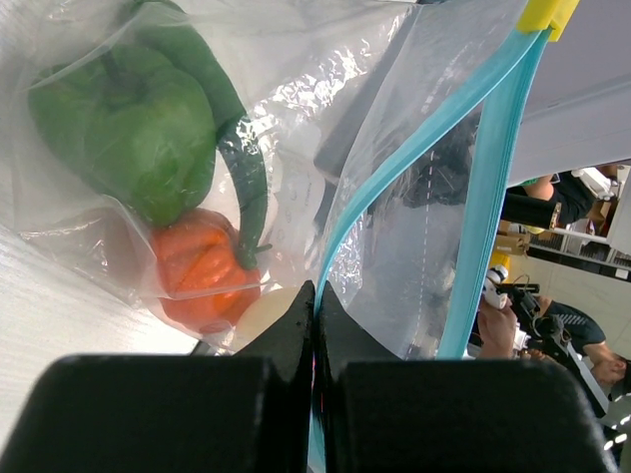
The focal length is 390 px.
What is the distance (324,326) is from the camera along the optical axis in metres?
0.10

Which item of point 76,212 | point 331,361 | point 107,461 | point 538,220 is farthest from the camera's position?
point 538,220

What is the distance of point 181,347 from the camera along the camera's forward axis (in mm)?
314

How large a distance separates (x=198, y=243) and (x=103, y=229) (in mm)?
52

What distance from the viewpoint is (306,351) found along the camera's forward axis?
0.269ft

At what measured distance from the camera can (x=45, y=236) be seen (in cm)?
21.0

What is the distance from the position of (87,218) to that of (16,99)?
0.06 m

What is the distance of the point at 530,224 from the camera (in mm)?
860

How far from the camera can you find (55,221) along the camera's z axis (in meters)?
0.21

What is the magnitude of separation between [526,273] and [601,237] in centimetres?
76.9

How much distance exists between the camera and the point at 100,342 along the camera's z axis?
0.26 metres

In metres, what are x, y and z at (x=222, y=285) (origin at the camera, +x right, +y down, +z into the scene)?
(-0.056, 0.029, 0.233)

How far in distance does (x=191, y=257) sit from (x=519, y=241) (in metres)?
4.16

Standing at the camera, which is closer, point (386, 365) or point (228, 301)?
point (386, 365)

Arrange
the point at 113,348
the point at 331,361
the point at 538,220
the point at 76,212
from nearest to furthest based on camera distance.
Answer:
the point at 331,361 → the point at 76,212 → the point at 113,348 → the point at 538,220

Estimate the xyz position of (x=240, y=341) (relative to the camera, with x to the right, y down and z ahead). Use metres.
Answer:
(-0.047, 0.065, 0.243)

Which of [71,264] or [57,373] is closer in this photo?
[57,373]

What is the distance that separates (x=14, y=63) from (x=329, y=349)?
0.675 ft

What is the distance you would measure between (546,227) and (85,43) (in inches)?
35.41

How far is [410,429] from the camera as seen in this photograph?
31 millimetres

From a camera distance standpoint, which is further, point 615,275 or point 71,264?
point 615,275

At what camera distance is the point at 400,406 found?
3.2 centimetres

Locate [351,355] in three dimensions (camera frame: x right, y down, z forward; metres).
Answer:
(0.007, 0.024, 0.080)
